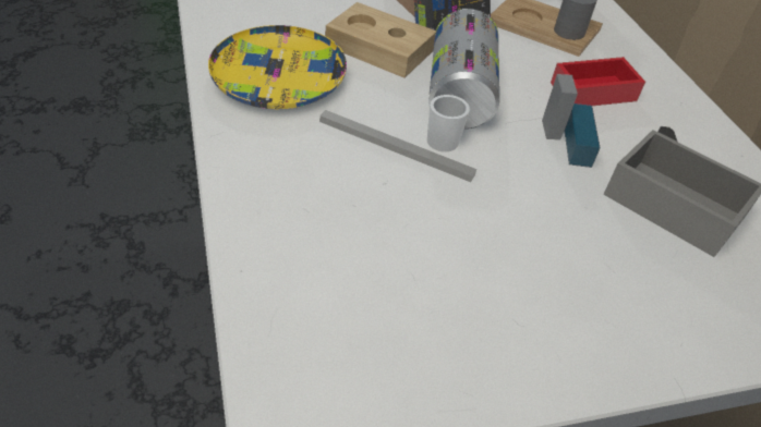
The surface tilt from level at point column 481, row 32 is 18°.
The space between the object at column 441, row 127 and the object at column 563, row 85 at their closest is 8 cm.
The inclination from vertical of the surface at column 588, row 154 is 0°.
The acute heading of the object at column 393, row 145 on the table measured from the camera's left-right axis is 27°.
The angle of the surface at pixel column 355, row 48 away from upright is 0°.
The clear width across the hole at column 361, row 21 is 3 cm.
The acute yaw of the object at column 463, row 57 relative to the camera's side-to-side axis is 84°.
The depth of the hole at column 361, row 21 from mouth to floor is 1 cm.
